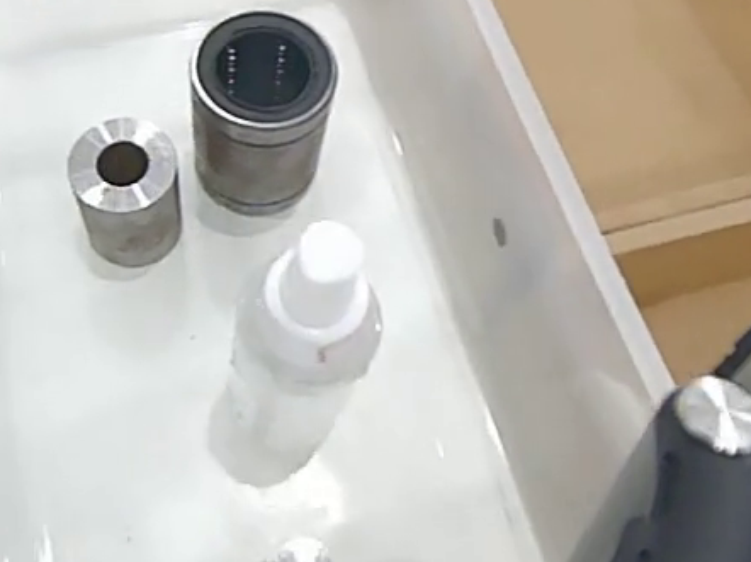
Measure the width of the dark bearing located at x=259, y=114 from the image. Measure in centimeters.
4.6cm

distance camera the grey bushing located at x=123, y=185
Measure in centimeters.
29.3cm

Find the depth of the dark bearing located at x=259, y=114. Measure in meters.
0.271m

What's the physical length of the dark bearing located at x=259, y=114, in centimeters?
7.8cm

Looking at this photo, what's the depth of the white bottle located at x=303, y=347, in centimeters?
19.5cm

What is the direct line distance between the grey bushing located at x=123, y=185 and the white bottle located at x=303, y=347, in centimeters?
12.3cm

